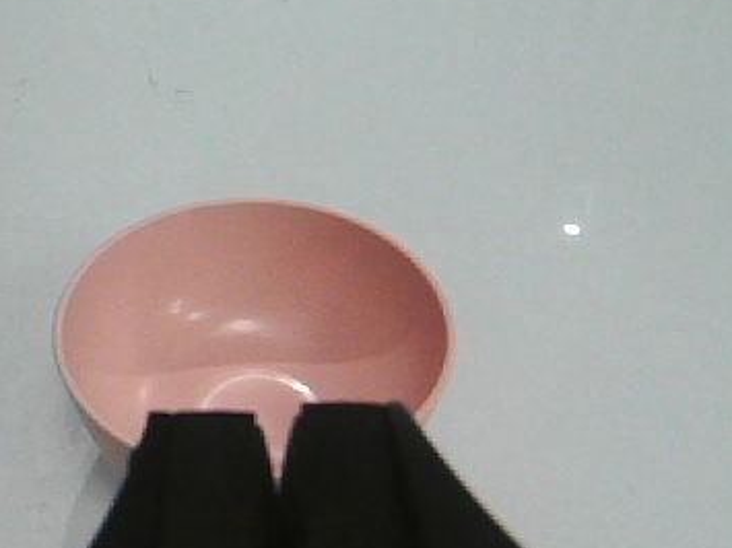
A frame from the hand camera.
[request] If I'm looking through this camera, how far away is the spot at pixel (530, 202)? Use centimeters. Answer in a sentence.
[reply] From the viewpoint of this photo, the spot at pixel (530, 202) is 50.8cm away.
[request] Seen from the camera, which is farther off, the spot at pixel (87, 437) or the spot at pixel (572, 182)? Answer in a sentence.
[reply] Of the spot at pixel (87, 437) and the spot at pixel (572, 182), the one with the larger depth is the spot at pixel (572, 182).
[request] The spot at pixel (256, 314) or the spot at pixel (260, 15), which one's closer? Answer in a sentence.
[reply] Of the spot at pixel (260, 15) and the spot at pixel (256, 314), nearest the camera position is the spot at pixel (256, 314).
[request] 93cm — is the spot at pixel (380, 147) closer than that to the camera?
[reply] Yes
[request] How far apart, point to point, are the spot at pixel (572, 182) and the spot at pixel (594, 174)? Use centimeters. Answer in a sentence.
[reply] The direct distance between the spot at pixel (572, 182) and the spot at pixel (594, 174) works out to 1.5cm.
[request] Find the real distance, not the image one, between the spot at pixel (380, 147) and the spot at pixel (530, 202). Use centimeters. Answer in a sentence.
[reply] distance from the spot at pixel (380, 147) to the spot at pixel (530, 202) is roughly 8.4cm
[request] Roughly how far is the spot at pixel (260, 15) from the spot at pixel (256, 314) in the actual scene? Use centimeters. Answer in a sentence.
[reply] Measured point to point, the spot at pixel (260, 15) and the spot at pixel (256, 314) are 30.3cm apart.
[request] Is the spot at pixel (594, 174) at less than 20cm from the camera?
[reply] No
